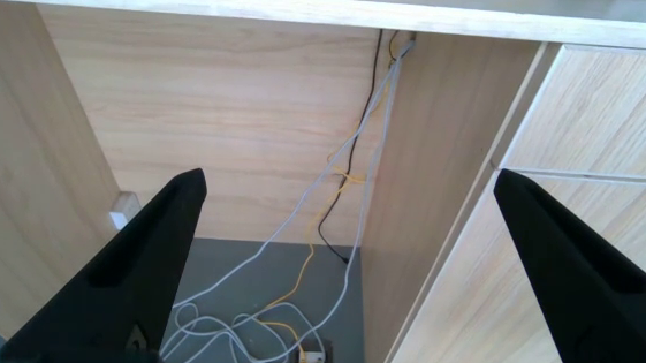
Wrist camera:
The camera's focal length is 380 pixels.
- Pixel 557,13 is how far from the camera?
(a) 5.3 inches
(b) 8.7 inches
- (b)
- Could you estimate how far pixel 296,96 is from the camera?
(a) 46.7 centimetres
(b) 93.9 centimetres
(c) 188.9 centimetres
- (b)
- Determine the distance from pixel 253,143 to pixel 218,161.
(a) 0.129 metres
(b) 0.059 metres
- (a)
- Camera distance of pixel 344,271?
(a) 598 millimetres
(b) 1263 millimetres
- (b)
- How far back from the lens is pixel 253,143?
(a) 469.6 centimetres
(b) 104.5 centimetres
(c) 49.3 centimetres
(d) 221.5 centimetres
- (b)
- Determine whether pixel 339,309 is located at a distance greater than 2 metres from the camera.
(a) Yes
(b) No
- (b)
